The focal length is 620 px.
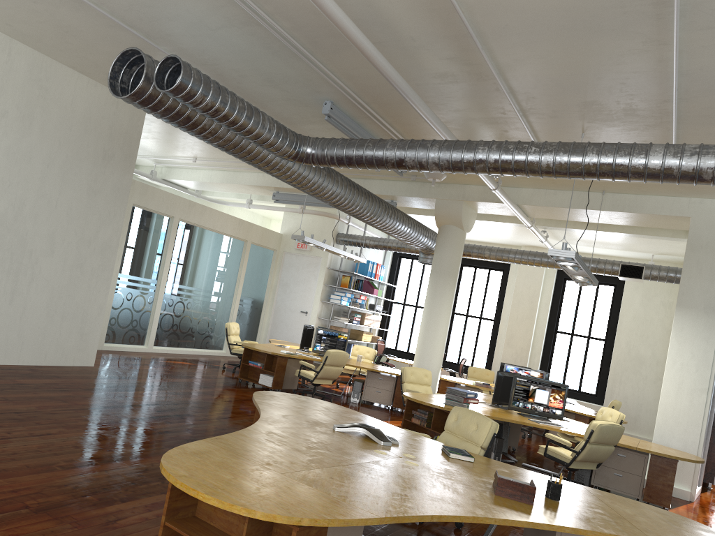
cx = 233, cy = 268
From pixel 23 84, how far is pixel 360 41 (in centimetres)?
513

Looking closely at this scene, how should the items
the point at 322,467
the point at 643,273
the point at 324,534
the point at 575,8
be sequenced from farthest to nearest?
the point at 643,273 > the point at 575,8 > the point at 322,467 > the point at 324,534

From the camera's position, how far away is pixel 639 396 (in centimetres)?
1515

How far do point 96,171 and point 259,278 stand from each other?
785 cm

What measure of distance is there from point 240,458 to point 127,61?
4.32 metres

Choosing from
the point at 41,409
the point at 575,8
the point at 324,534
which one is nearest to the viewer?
the point at 324,534

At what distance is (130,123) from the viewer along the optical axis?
10.2 meters

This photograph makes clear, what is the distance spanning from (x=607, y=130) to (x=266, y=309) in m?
10.8

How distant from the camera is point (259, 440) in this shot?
4162 millimetres

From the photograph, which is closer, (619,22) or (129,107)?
(619,22)

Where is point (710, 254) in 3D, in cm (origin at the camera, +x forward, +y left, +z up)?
(919, -707, 20)

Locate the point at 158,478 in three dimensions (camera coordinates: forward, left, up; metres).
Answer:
(5.28, 0.64, -1.80)

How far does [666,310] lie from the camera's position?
1508 cm

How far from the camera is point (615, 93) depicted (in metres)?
6.34

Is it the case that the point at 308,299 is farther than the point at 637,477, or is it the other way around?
the point at 308,299

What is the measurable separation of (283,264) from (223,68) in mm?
9783

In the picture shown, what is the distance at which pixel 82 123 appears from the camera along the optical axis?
943 centimetres

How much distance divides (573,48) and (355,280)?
37.7 feet

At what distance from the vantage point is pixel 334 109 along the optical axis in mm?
8319

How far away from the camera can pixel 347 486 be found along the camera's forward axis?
348 cm

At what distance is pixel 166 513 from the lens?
3.40 meters

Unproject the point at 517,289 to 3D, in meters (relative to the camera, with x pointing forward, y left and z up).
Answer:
(16.85, -7.73, -0.58)

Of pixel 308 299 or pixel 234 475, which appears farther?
pixel 308 299
